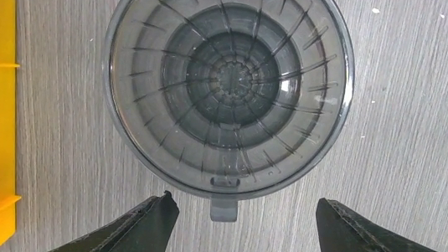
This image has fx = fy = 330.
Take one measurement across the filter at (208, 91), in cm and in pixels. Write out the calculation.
Real size ≈ 10.4 cm
Edges: (107, 91), (352, 91)
Size in pixels = 352 - 107 = 245 px
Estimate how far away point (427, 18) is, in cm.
29.4
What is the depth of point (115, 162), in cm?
31.9
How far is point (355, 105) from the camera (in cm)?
31.3
